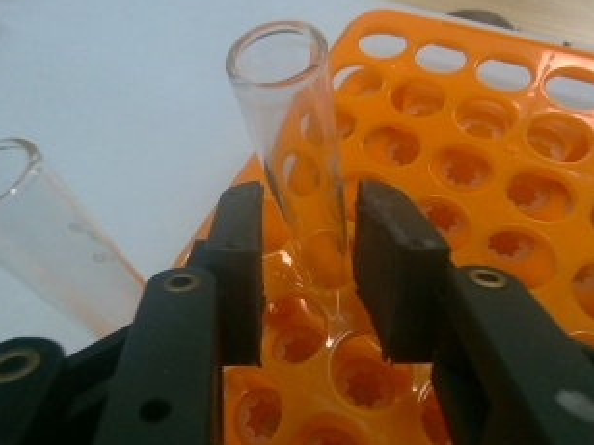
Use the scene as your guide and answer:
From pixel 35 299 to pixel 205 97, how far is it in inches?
5.07

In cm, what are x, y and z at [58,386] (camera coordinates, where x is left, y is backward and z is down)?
(3.3, -5.6, 2.2)

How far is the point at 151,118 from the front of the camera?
0.723 ft

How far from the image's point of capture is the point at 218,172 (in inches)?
7.80

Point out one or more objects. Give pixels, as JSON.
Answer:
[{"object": "clear glass test tube", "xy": [296, 135]}]

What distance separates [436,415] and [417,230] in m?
0.049

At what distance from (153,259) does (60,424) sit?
12.8 cm

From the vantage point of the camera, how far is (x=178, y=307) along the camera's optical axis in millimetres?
65

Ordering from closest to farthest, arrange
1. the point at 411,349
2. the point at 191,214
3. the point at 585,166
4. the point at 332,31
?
the point at 411,349, the point at 585,166, the point at 191,214, the point at 332,31

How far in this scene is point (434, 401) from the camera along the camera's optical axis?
9.9cm

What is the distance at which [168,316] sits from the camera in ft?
0.205

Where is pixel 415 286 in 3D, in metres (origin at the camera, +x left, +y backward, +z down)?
(-0.020, -0.073, 0.011)

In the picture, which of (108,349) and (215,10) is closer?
(108,349)

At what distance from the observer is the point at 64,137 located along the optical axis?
21.9cm

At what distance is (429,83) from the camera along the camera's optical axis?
5.90 inches

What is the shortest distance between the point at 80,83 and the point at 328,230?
22.1 cm

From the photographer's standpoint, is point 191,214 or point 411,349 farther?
point 191,214

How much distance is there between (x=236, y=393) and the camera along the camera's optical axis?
10.3 centimetres
